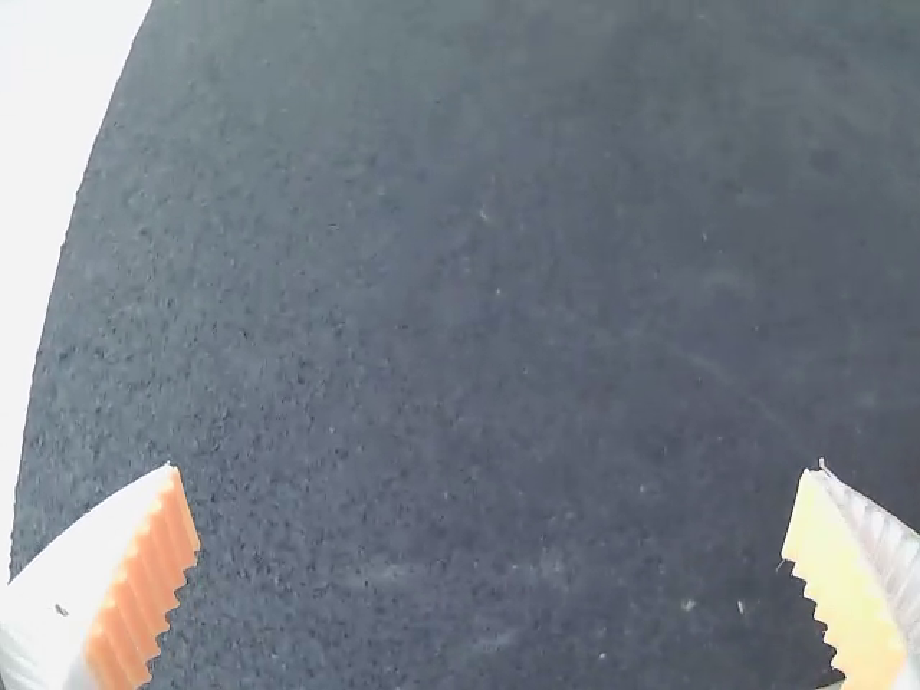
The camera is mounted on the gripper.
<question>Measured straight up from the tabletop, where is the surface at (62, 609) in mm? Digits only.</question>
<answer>189</answer>
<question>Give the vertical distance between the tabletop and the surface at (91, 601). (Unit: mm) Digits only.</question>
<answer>187</answer>
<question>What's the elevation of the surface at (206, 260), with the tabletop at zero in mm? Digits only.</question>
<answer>0</answer>
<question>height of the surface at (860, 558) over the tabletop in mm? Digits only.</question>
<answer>174</answer>
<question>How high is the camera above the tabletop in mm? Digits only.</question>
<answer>278</answer>
